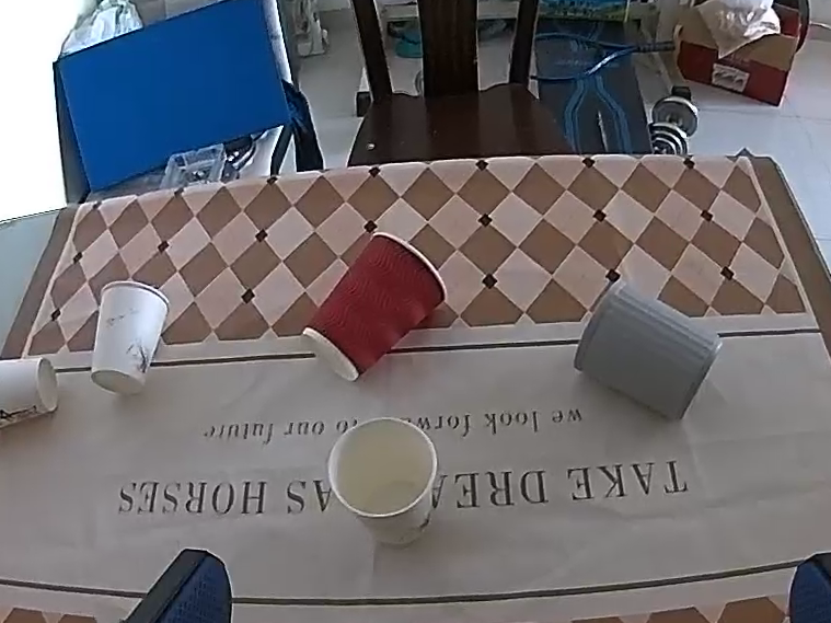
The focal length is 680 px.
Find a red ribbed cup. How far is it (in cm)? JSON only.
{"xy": [389, 289], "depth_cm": 56.5}
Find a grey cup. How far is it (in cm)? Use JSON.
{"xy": [637, 348], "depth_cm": 53.4}
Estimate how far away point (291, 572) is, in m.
0.496
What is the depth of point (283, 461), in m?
0.551
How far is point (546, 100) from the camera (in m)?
1.784
